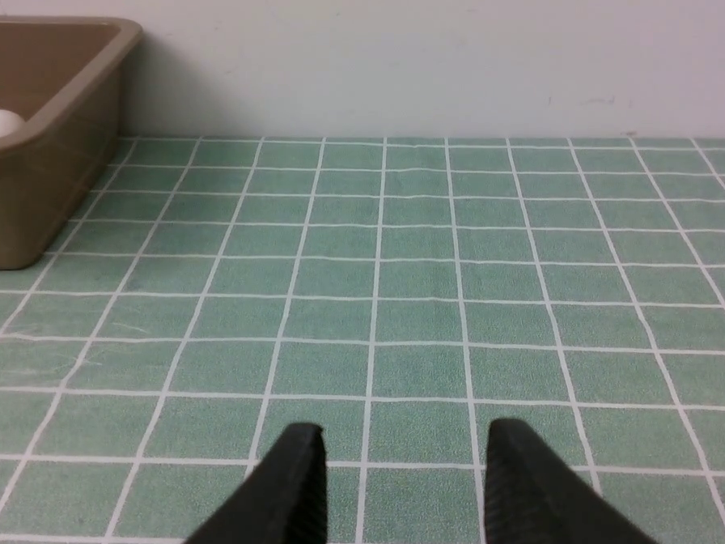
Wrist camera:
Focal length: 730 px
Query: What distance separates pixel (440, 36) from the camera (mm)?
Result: 543 mm.
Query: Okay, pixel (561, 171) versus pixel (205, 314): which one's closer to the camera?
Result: Pixel (205, 314).
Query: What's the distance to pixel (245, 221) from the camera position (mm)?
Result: 469 mm.
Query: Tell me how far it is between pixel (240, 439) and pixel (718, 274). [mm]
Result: 286 mm.
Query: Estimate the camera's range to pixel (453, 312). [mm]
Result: 391 mm.
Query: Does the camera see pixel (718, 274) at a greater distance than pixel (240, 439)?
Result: Yes.
